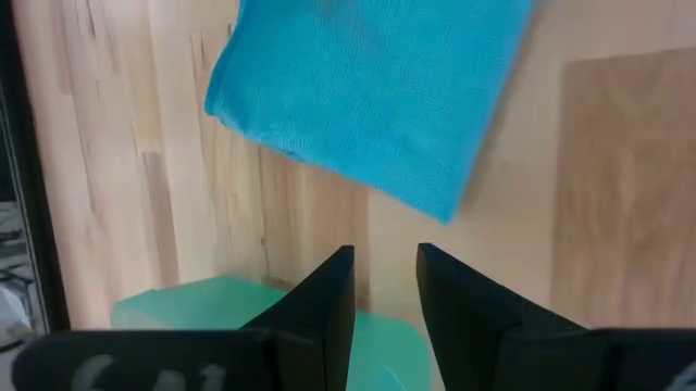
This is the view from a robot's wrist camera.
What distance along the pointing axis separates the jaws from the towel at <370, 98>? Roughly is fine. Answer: 8 centimeters
